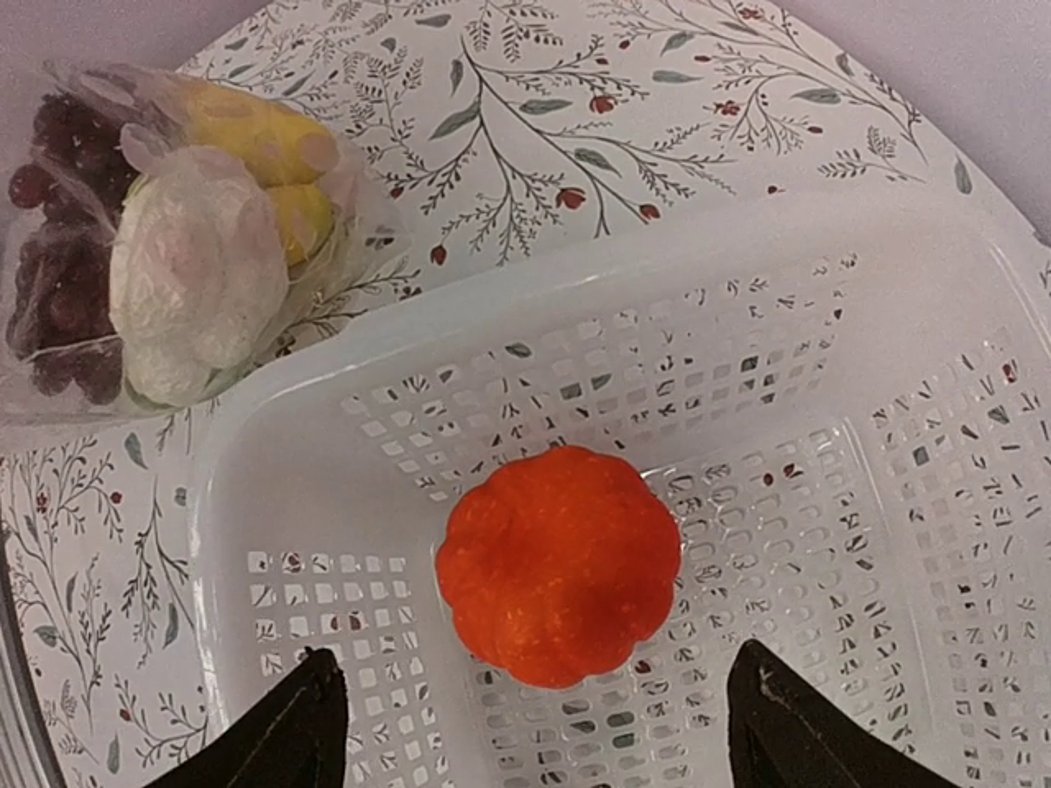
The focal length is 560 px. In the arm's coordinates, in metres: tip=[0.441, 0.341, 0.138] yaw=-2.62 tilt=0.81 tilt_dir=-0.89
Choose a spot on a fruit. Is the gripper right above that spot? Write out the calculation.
Fruit: pixel (560, 550)
Going straight down, the gripper lands at: (570, 645)
Offset right in the picture ≈ -0.002 m
Offset up in the picture ≈ 0.028 m
Picture right, in the arm's axes = (cos(yaw), sin(yaw)) = (cos(-2.62), sin(-2.62)) = (-0.867, -0.498)
Picture up, in the arm's axes = (-sin(yaw), cos(yaw)) = (0.498, -0.867)
Move = offset right × picture right + offset up × picture up = -0.002 × (-0.867, -0.498) + 0.028 × (0.498, -0.867) = (0.016, -0.023) m
Target = tip + move = (0.441, 0.341) + (0.016, -0.023) = (0.457, 0.318) m
Distance to move = √(0.016² + (-0.023)²) = 0.028 m
Lined up (within 0.02 m)? 0.028 ≥ 0.02, so no
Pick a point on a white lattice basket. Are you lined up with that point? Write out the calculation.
White lattice basket: pixel (818, 368)
Going straight down, the gripper lands at: (570, 645)
Offset right in the picture ≈ 0.095 m
Offset up in the picture ≈ 0.087 m
Picture right, in the arm's axes = (cos(yaw), sin(yaw)) = (cos(-2.62), sin(-2.62)) = (-0.867, -0.498)
Picture up, in the arm's axes = (-sin(yaw), cos(yaw)) = (0.498, -0.867)
Move = offset right × picture right + offset up × picture up = 0.095 × (-0.867, -0.498) + 0.087 × (0.498, -0.867) = (-0.039, -0.123) m
Target = tip + move = (0.441, 0.341) + (-0.039, -0.123) = (0.402, 0.218) m
Distance to move = √((-0.039)² + (-0.123)²) = 0.129 m
Lined up (within 0.02 m)? 0.129 ≥ 0.02, so no
